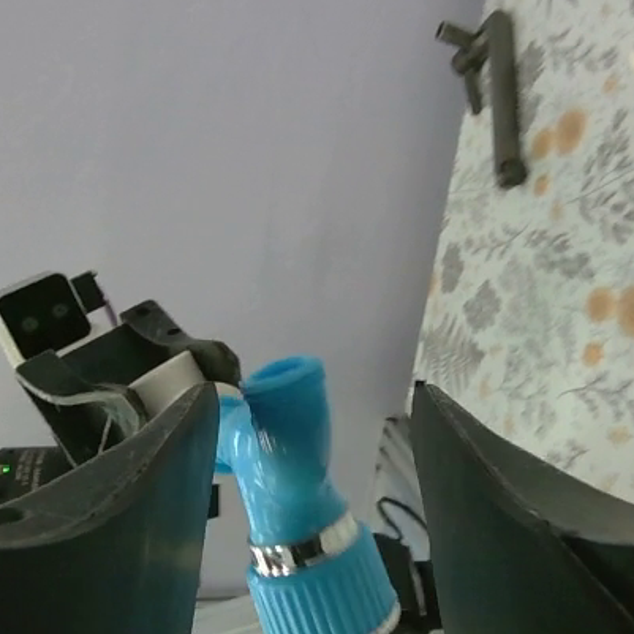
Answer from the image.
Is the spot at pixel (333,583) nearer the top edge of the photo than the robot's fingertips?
no
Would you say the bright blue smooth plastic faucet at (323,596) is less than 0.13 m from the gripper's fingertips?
yes
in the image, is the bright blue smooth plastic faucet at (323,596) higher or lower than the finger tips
lower
